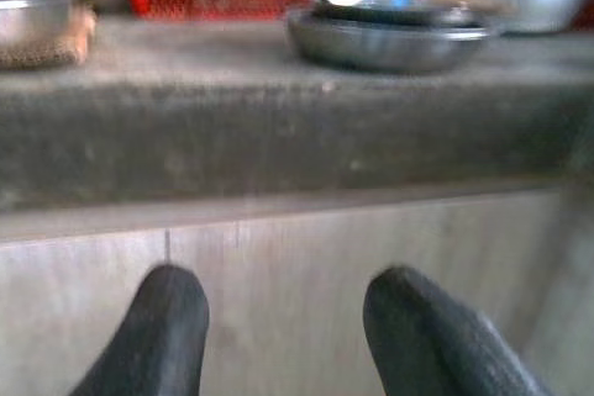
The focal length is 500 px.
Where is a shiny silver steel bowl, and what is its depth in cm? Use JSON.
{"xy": [357, 45], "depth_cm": 34.8}
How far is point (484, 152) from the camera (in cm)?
37.9
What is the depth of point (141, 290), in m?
0.091
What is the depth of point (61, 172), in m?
0.311
